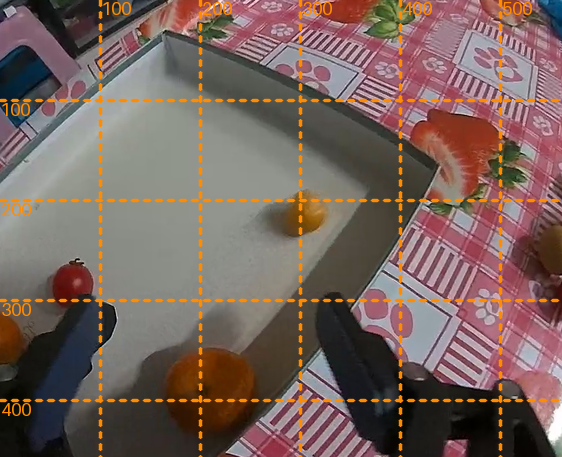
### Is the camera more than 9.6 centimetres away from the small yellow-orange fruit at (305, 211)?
Yes.

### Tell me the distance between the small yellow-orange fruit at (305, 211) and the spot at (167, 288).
8.2 centimetres.

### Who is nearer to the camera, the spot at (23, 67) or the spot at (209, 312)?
The spot at (209, 312).

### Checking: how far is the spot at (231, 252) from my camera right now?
18.8 centimetres.

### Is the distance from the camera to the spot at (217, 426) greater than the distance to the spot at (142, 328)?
No.

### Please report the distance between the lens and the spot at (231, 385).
13.1 centimetres.

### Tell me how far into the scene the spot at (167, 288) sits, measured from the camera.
18.1 centimetres.

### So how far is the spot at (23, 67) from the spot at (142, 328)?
98.1 centimetres.

